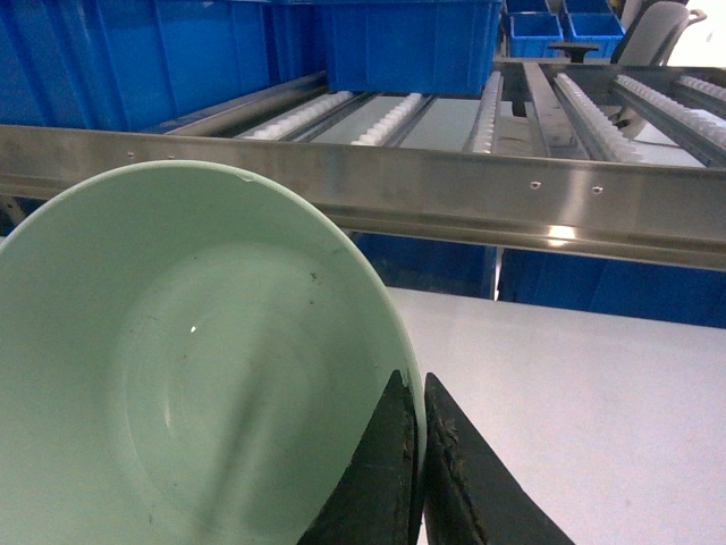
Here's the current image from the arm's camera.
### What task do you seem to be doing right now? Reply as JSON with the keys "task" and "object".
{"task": "holding or handling a bowl by its rim", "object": "pale green bowl"}

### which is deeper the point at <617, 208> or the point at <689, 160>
point at <689, 160>

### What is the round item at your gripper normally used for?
Holding or serving food

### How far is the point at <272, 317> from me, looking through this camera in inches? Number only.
5.4

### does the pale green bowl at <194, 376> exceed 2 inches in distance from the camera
yep

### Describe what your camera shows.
A pale green bowl is at the tips of a dark gripper above a white surface, with a metal rack of white rollers and blue bins behind it.

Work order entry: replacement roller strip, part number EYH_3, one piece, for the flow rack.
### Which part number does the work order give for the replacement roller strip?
EYH_3

